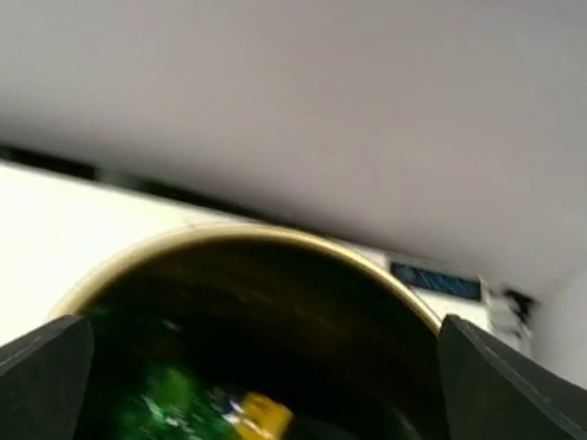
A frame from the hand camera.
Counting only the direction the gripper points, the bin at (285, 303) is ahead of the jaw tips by 0.154 meters.
